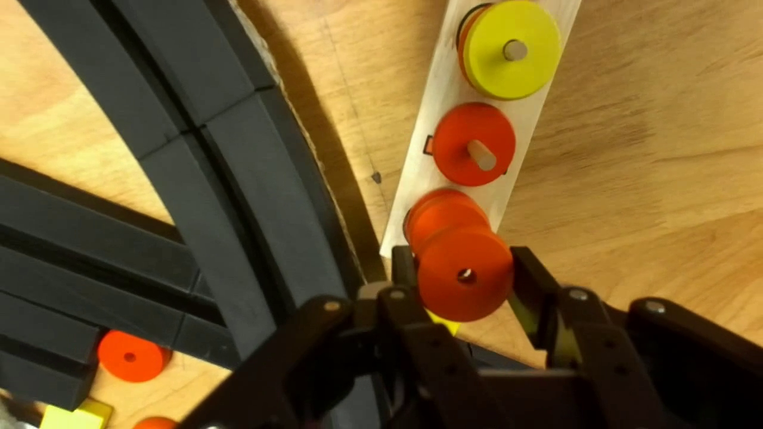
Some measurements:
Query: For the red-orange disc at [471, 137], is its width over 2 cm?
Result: Yes.
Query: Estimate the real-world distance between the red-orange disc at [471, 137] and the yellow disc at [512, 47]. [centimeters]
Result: 4.1 cm.
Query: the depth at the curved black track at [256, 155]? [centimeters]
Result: 17.0 cm.
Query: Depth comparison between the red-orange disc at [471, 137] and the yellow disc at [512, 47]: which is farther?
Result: The red-orange disc.
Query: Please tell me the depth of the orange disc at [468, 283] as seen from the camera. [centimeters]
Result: 16.1 cm.
